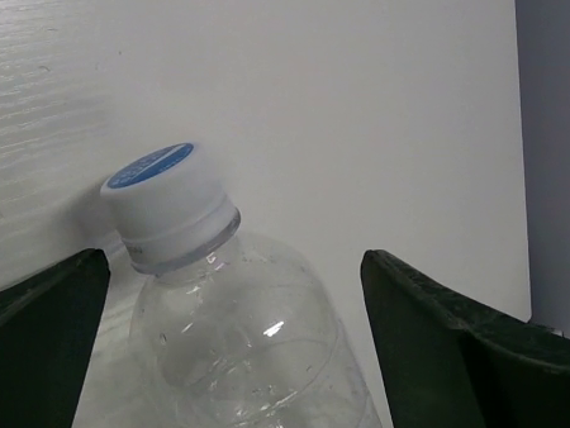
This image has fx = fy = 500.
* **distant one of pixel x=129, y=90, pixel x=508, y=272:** pixel x=508, y=272
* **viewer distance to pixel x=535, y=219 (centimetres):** 43.7
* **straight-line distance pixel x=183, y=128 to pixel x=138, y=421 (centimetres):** 10.0
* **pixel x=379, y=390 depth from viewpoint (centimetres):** 26.6
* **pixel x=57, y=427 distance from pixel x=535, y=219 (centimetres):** 42.1
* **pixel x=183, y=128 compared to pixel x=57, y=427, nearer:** pixel x=57, y=427
